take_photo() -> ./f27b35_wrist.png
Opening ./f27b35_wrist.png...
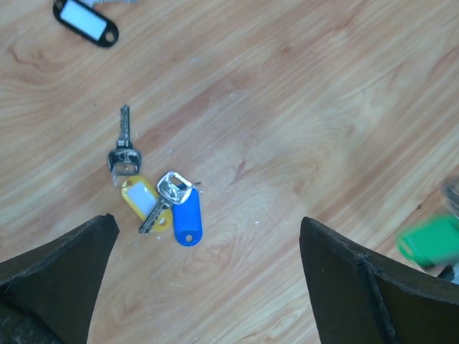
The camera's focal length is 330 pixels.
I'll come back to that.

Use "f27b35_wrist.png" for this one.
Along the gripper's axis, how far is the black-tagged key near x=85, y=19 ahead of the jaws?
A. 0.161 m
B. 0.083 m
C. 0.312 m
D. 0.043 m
A
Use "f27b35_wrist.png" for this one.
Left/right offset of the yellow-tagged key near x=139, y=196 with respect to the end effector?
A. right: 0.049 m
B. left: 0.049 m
B
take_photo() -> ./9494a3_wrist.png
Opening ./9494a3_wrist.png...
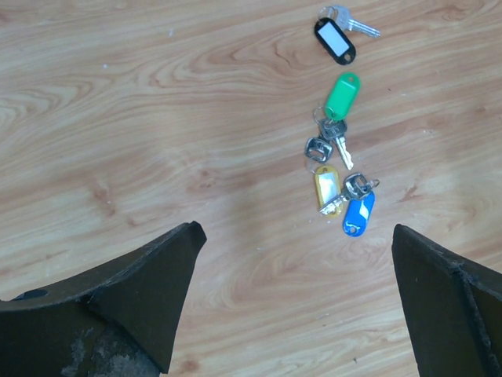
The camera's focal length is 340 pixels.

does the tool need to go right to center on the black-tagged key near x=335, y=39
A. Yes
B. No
A
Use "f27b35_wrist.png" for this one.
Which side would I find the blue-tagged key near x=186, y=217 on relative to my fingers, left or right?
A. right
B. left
B
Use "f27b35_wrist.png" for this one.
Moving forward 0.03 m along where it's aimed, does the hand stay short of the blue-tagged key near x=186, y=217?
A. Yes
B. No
A
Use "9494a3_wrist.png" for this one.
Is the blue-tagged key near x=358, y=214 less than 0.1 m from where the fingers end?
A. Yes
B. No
B
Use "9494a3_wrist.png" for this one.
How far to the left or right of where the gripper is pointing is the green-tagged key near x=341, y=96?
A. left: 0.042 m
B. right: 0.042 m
B
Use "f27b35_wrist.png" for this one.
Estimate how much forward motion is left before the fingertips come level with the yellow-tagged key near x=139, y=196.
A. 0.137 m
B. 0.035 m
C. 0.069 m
C
